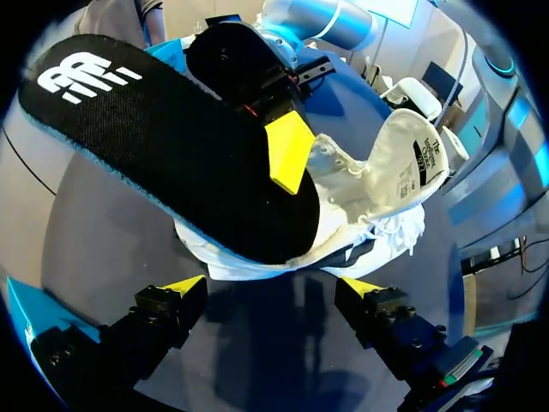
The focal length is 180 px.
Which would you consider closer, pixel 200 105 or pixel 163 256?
pixel 200 105

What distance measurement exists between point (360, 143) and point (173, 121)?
0.337 m

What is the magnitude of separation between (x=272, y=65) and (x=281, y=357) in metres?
0.288

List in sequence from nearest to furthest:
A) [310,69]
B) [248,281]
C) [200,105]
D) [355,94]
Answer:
[200,105] → [310,69] → [248,281] → [355,94]

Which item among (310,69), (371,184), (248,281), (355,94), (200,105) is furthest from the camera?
(355,94)

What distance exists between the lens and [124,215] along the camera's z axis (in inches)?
8.37

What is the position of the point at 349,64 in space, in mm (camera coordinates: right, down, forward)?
(872, -1659, 1432)

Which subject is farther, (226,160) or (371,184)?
(371,184)

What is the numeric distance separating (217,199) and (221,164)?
0.048 feet

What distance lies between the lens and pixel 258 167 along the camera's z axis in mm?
82

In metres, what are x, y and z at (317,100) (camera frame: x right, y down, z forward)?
(0.104, -0.254, 0.358)

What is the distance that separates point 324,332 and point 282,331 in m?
0.049

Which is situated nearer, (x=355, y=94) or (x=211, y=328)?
(x=211, y=328)

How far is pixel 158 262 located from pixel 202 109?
0.666 feet

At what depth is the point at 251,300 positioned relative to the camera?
182mm

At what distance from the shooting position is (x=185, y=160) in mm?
54

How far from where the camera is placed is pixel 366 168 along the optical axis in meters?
0.143

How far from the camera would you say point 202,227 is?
0.181ft

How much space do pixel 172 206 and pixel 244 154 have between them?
40mm

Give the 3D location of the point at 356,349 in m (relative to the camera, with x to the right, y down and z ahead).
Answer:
(0.103, 0.172, 0.157)

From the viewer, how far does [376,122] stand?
0.346 metres

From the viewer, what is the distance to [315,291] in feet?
0.625

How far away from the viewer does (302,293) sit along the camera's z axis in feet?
0.620
